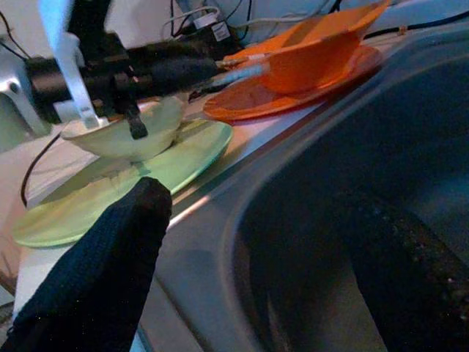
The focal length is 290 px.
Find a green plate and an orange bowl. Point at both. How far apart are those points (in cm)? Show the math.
Green plate: pixel (69, 212), depth ≈ 28.7 cm
Orange bowl: pixel (308, 56), depth ≈ 29.1 cm
Offset in the image plane ≈ 28.2 cm
Depth offset = 29.1 − 28.7 = 0.4 cm
Total distance = √(offset in the image plane² + depth offset²) = √(28.2² + 0.4²) = 28.2 cm
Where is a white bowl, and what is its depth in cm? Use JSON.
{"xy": [111, 141], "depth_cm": 27.5}
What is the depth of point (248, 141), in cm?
28.8
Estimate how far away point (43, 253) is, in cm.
24.6
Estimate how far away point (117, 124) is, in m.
0.258
